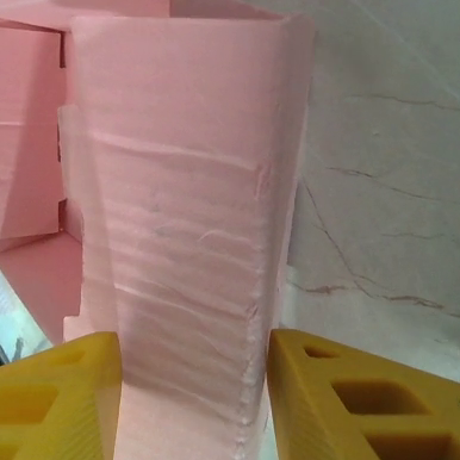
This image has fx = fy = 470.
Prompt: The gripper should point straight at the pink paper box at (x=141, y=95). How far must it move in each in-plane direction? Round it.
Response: Adjust 1 cm to the left and 5 cm up.

